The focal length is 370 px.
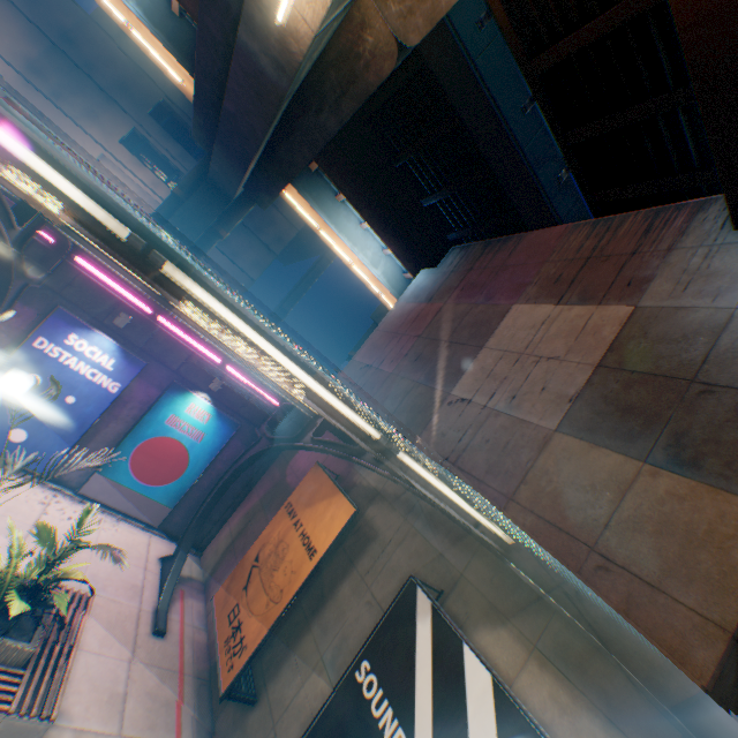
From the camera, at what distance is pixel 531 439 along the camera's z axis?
696 centimetres

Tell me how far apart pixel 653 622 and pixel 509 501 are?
2.42 meters

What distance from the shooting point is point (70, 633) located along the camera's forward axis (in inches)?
272

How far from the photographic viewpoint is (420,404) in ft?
32.7

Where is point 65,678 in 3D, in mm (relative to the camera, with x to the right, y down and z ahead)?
(-5095, 5192, 6188)

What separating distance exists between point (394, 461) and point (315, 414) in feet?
22.3

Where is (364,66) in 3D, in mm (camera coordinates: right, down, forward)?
(-96, -7178, 8750)

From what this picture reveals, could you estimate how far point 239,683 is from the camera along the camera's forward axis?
7676mm

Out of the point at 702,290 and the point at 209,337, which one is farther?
the point at 209,337

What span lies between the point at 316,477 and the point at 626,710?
22.9 ft

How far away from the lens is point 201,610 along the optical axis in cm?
1077

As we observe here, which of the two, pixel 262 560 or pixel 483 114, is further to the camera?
pixel 483 114

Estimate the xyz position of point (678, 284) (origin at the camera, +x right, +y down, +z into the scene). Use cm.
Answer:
(576, -158, 686)

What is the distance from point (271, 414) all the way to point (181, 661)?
678cm

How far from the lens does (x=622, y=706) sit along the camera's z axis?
409 cm

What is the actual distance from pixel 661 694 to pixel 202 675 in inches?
390

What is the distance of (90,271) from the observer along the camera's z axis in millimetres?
9734

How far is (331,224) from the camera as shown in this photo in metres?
18.1

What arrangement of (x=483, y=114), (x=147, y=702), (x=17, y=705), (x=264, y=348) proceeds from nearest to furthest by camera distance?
(x=264, y=348) → (x=17, y=705) → (x=147, y=702) → (x=483, y=114)

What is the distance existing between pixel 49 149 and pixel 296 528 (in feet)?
27.7

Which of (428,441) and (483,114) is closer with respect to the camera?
(428,441)

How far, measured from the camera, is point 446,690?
4570 millimetres

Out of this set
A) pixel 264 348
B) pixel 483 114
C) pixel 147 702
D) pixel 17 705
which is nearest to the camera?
pixel 264 348
